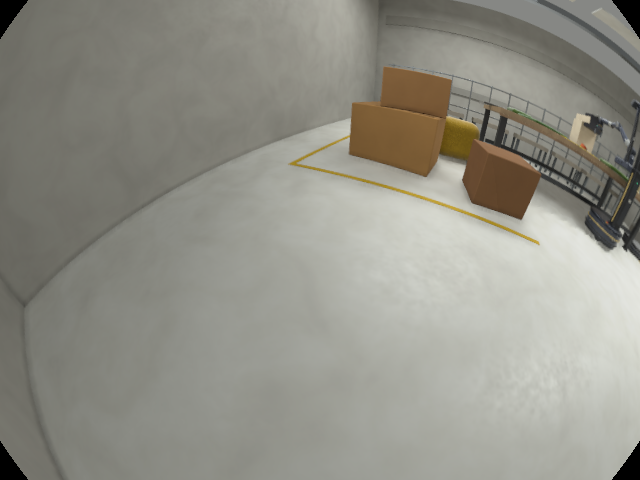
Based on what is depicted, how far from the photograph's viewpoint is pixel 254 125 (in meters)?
2.071

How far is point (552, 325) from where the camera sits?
61.8 cm

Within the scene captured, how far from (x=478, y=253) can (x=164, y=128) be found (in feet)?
7.240

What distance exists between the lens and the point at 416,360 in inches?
24.38

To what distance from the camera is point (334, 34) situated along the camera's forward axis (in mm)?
2459

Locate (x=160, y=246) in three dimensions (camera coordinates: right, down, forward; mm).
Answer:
(-860, 35, 1020)

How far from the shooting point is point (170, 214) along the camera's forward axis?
1.262m

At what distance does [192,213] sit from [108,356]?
966mm

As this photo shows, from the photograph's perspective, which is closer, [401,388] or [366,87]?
[401,388]

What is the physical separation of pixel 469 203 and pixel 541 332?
3.582ft

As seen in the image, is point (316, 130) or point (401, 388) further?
point (316, 130)

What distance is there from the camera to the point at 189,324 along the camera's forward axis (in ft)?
2.289

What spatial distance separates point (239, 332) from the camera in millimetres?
696

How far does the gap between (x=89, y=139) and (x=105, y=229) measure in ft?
2.081

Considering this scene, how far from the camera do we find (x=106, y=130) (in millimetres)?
872

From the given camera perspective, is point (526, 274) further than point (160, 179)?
No

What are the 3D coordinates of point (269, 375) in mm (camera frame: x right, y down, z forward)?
(-151, 406, 588)

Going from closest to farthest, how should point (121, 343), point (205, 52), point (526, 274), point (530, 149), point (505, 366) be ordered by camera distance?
1. point (505, 366)
2. point (121, 343)
3. point (526, 274)
4. point (205, 52)
5. point (530, 149)

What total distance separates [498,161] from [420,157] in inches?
26.17

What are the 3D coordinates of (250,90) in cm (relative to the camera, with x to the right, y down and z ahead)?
(-67.7, -145.7, 181.6)

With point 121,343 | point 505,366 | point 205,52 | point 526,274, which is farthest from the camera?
point 205,52

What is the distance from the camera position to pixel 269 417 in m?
0.485

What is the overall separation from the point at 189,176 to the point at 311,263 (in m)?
1.411
